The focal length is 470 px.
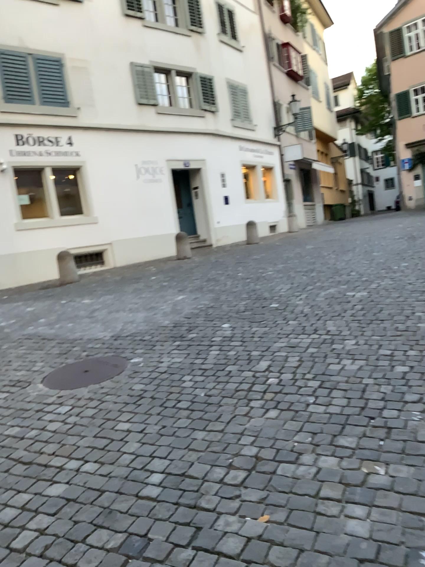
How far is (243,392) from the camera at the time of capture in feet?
10.7

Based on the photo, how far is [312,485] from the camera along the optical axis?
6.99ft

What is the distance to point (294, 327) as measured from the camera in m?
4.49

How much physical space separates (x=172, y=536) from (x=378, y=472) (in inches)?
37.6

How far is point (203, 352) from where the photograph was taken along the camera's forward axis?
424 cm

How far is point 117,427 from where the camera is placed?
299 centimetres

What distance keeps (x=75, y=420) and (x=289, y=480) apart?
5.33 ft

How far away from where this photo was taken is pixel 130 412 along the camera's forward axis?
3.20 m

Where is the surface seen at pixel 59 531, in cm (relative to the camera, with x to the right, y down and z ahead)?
(-67, 112, 209)

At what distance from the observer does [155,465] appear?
2506 millimetres

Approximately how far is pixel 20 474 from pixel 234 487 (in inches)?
49.4

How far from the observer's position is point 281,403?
3.00m

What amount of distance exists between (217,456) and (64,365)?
7.76 ft

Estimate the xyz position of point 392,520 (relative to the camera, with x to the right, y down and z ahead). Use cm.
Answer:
(70, 94, 184)

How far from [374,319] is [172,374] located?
1903 millimetres

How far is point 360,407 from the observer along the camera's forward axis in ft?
9.06

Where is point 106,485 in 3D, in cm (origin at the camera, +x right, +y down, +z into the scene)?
(-53, 105, 240)
